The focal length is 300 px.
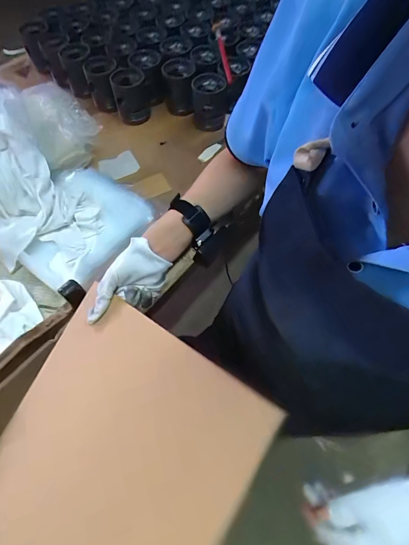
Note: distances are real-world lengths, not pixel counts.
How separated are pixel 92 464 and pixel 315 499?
0.366 metres

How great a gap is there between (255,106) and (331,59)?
0.120 meters

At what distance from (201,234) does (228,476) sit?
45.0cm

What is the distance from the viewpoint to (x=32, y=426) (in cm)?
49.0

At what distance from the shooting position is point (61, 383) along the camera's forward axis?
512mm

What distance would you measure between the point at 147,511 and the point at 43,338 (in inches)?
13.60

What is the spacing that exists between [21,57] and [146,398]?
5.081 ft

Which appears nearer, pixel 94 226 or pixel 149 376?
pixel 149 376

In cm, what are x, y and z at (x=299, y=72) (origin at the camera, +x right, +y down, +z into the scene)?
(7.5, -15.9, 24.1)

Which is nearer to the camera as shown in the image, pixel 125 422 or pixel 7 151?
pixel 125 422

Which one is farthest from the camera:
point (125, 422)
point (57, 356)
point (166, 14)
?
point (166, 14)

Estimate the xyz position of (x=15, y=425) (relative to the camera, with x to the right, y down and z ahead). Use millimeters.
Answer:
(-298, 241, 479)

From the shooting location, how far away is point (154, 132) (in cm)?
93.9

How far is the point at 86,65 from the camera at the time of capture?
3.165ft

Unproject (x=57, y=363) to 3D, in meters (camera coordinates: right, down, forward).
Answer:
(-0.243, 0.149, 0.500)

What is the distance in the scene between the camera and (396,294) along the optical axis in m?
0.209

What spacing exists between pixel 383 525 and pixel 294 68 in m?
0.438

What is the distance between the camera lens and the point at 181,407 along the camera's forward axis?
0.591 metres

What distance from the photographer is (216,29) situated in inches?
35.66

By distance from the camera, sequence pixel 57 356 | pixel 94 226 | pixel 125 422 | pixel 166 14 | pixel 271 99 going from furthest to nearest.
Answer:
pixel 166 14, pixel 94 226, pixel 125 422, pixel 57 356, pixel 271 99

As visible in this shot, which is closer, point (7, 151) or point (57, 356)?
point (57, 356)

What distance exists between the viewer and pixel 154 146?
0.961 m

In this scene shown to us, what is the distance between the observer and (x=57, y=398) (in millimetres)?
510
